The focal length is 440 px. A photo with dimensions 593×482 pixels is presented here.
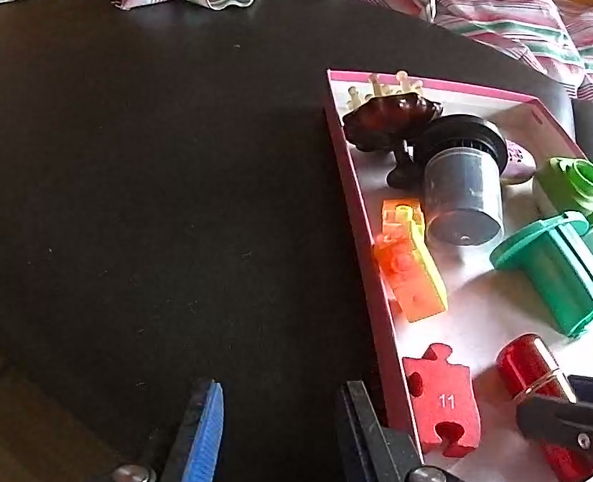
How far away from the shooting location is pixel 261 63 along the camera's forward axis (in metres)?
0.379

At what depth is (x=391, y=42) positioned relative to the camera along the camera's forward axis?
0.448m

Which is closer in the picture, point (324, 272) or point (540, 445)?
point (540, 445)

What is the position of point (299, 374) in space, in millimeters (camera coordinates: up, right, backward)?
(-59, 2, -189)

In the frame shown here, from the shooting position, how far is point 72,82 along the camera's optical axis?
343 mm

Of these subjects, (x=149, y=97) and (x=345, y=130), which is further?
(x=149, y=97)

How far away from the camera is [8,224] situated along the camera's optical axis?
230 millimetres

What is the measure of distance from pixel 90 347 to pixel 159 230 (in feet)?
0.253

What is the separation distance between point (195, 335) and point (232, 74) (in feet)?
0.820

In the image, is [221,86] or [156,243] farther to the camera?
[221,86]

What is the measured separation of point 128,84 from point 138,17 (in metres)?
0.174

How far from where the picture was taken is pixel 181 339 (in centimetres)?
19.5

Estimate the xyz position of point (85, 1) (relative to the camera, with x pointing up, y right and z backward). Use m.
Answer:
(0.338, -0.284, -0.496)

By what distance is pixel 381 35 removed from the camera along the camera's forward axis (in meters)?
0.459

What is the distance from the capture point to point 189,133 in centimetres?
29.8

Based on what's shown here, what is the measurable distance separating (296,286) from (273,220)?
4.6 centimetres

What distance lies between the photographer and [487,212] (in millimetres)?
209

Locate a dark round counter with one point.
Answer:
[108, 176]
